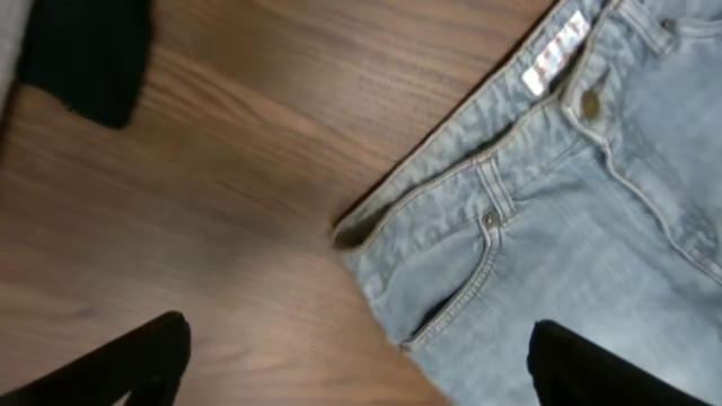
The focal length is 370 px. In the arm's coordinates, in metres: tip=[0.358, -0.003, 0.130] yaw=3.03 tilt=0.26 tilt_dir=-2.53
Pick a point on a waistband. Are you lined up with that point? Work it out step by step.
Waistband: pixel (480, 158)
Where the gripper would land: (317, 195)
Error right in the image ≈ 0.105 m
Error up in the image ≈ 0.022 m
Image right, in the arm's axes = (cos(yaw), sin(yaw)) = (cos(3.03), sin(3.03)) = (-0.994, 0.111)
Image up, in the arm's axes = (-sin(yaw), cos(yaw)) = (-0.111, -0.994)
Move = error right × image right + error up × image up = 0.105 × (-0.994, 0.111) + 0.022 × (-0.111, -0.994) = (-0.107, -0.010) m
Target = tip + move = (0.358, -0.003) + (-0.107, -0.010) = (0.251, -0.013) m
Distance to move = √((-0.107)² + (-0.010)²) = 0.107 m
Lined up (within 0.02 m)? 0.107 ≥ 0.02, so no
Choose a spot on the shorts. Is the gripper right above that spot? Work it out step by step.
Shorts: pixel (543, 218)
Where the gripper would land: (317, 195)
Error right in the image ≈ 0.159 m
Error up in the image ≈ -0.022 m
Image right, in the arm's axes = (cos(yaw), sin(yaw)) = (cos(3.03), sin(3.03)) = (-0.994, 0.111)
Image up, in the arm's axes = (-sin(yaw), cos(yaw)) = (-0.111, -0.994)
Move = error right × image right + error up × image up = 0.159 × (-0.994, 0.111) + (-0.022) × (-0.111, -0.994) = (-0.156, 0.040) m
Target = tip + move = (0.358, -0.003) + (-0.156, 0.040) = (0.202, 0.037) m
Distance to move = √((-0.156)² + 0.040²) = 0.161 m
Lined up (within 0.02 m)? 0.161 ≥ 0.02, so no
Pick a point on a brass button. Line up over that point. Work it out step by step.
Brass button: pixel (590, 97)
Where the gripper would land: (317, 195)
Error right in the image ≈ 0.179 m
Error up in the image ≈ 0.061 m
Image right, in the arm's axes = (cos(yaw), sin(yaw)) = (cos(3.03), sin(3.03)) = (-0.994, 0.111)
Image up, in the arm's axes = (-sin(yaw), cos(yaw)) = (-0.111, -0.994)
Move = error right × image right + error up × image up = 0.179 × (-0.994, 0.111) + 0.061 × (-0.111, -0.994) = (-0.185, -0.041) m
Target = tip + move = (0.358, -0.003) + (-0.185, -0.041) = (0.173, -0.044) m
Distance to move = √((-0.185)² + (-0.041)²) = 0.189 m
Lined up already (within 0.02 m)? 0.189 ≥ 0.02, so no
